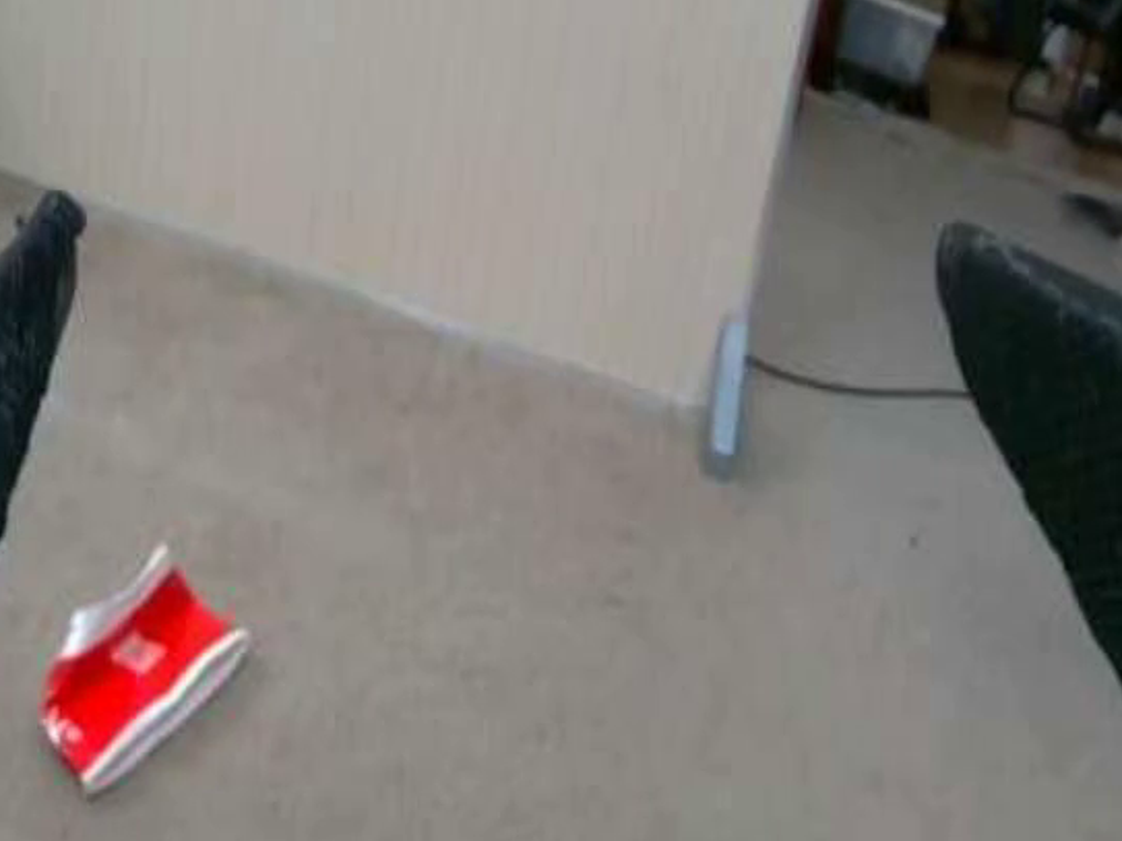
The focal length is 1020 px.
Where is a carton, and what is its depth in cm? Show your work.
Position in the image: (135, 672)
Opposite edges: (49, 742), (203, 598)
Apparent span = sqrt((203 - 49)^2 + (742 - 598)^2) = 211 px
True span ≈ 14.1 cm
Depth = focal length * true span / apparent span = 1020 * 14.1 / 211 = 68.2 cm
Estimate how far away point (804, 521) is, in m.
1.159
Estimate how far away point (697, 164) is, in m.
1.269
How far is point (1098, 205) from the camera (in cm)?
324.1
